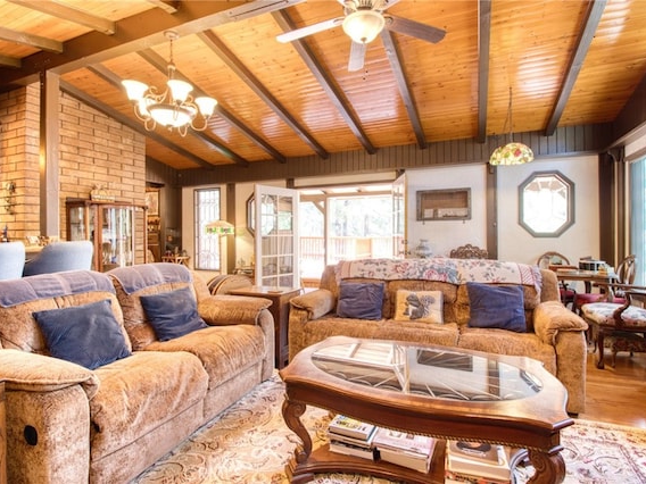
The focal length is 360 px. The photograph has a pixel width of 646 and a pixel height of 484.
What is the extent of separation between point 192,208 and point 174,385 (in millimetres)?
6473

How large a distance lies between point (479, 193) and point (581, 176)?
1.33 metres

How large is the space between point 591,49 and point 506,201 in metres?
2.24

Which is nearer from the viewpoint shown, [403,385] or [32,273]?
[403,385]

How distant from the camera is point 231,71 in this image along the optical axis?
4.40 meters

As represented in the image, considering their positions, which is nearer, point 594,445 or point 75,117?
point 594,445

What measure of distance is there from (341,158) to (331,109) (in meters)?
1.37

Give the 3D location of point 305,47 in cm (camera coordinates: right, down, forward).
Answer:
(-18, -202, 376)

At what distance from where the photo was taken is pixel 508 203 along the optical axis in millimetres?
5396

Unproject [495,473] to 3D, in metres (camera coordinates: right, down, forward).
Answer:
(0.72, 0.97, 1.51)

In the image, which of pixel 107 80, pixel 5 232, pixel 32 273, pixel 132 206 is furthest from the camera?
pixel 132 206

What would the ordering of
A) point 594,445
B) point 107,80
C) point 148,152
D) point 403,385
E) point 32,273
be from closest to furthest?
point 403,385 → point 594,445 → point 32,273 → point 107,80 → point 148,152

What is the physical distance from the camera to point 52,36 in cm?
368

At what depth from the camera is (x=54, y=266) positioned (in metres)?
3.09

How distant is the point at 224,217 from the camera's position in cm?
748

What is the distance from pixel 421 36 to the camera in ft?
8.27

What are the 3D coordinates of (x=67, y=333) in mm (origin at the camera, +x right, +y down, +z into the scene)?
(-1305, 468, 1866)

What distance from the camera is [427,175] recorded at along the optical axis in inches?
231

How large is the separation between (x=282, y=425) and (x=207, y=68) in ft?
13.2

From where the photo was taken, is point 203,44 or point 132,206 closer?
point 203,44

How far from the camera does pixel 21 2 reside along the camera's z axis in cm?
284

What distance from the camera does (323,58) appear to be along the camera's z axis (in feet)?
13.0

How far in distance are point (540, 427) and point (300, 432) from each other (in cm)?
102
